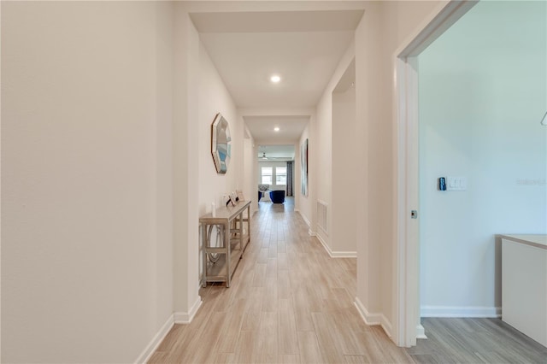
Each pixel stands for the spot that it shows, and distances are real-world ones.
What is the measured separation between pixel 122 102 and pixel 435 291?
263cm

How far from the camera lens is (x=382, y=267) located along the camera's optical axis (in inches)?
66.7

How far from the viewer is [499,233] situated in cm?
182

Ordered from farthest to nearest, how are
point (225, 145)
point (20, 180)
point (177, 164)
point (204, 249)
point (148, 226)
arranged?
point (225, 145) > point (204, 249) > point (177, 164) > point (148, 226) > point (20, 180)

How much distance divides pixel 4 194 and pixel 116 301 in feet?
2.38

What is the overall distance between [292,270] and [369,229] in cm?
137

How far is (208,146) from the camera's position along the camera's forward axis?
266 centimetres

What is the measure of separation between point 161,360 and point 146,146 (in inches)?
52.4

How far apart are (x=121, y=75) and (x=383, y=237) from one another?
6.52 ft

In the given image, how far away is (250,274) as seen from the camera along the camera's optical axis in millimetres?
2633

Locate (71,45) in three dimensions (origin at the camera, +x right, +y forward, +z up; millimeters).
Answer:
(-805, 874, 543)

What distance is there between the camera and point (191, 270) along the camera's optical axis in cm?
179

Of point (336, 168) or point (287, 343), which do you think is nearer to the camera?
point (287, 343)

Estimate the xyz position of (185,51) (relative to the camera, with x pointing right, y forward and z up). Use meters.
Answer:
(-0.70, 1.74, 1.03)

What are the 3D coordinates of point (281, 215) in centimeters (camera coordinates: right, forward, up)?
(26, 709, -109)

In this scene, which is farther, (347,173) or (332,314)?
(347,173)

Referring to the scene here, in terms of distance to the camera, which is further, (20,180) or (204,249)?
(204,249)

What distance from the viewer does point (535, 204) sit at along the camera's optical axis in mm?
1814

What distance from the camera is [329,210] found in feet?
11.3

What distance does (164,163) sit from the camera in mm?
1579

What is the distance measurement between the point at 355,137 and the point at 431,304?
2.26 metres

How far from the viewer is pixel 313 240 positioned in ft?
13.6

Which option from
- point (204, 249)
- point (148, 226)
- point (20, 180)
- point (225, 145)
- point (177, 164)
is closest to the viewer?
point (20, 180)
